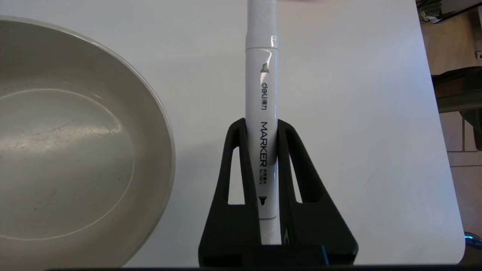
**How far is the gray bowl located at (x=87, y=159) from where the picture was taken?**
141 mm.

